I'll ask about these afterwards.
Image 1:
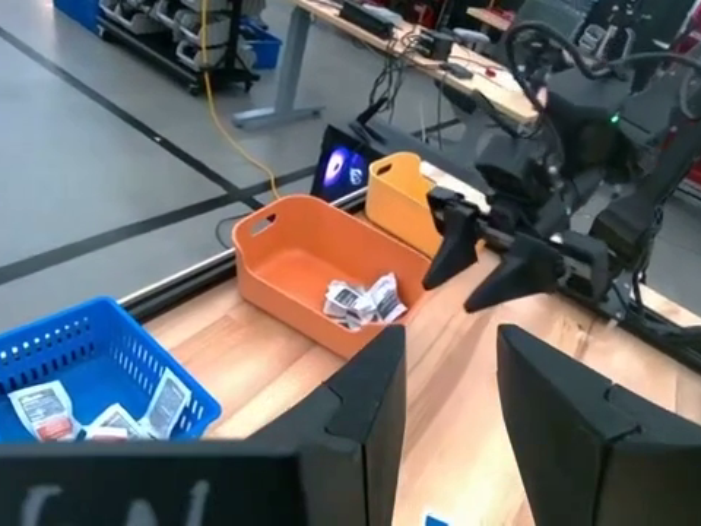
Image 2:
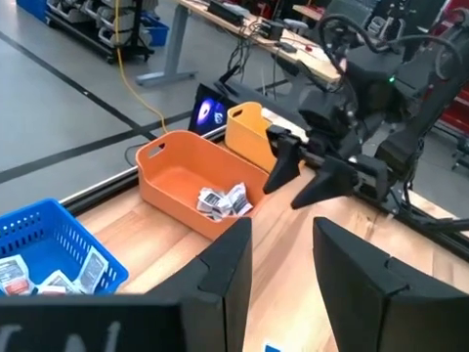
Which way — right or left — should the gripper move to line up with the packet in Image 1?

left

